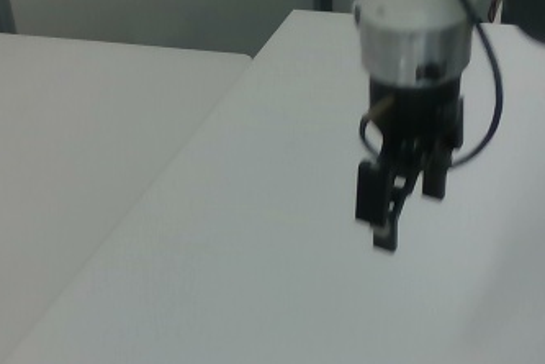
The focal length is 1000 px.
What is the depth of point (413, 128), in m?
0.812
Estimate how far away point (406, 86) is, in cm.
81.9
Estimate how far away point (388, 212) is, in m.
0.856
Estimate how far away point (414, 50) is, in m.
0.758
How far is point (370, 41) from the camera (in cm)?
77.7
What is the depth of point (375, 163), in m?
0.822
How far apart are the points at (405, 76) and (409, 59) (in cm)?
1.5
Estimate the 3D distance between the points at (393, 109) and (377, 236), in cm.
12.3
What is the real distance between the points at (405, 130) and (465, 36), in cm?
8.9
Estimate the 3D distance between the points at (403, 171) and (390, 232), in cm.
5.8
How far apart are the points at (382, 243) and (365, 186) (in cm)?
7.0
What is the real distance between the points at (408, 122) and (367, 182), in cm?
5.9
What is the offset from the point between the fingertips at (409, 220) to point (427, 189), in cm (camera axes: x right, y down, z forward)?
2.1, -3.1, 2.2
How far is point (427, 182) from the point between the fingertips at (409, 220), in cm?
4.5
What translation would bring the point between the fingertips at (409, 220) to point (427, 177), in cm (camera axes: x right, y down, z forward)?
1.9, -4.1, 1.4
